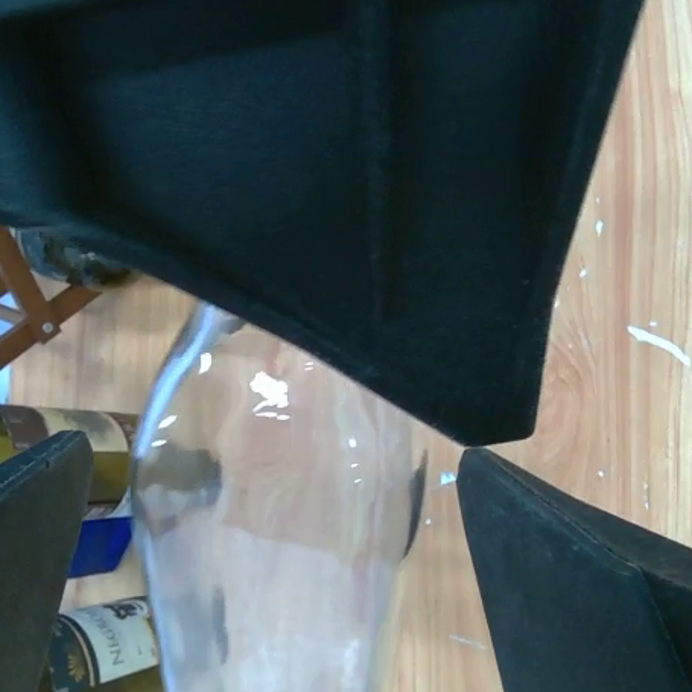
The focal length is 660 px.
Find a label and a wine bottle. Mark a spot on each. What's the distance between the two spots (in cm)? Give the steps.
Label: at (101, 642), depth ≈ 40.1 cm
Wine bottle: at (101, 685), depth ≈ 38.9 cm
Offset in the image plane ≈ 2.1 cm
Depth offset = 40.1 − 38.9 = 1.2 cm
Distance = √(offset in the image plane² + depth offset²) = √(2.1² + 1.2²) = 2.4 cm
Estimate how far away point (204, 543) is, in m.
0.12
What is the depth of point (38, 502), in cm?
11.9
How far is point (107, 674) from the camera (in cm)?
39.4
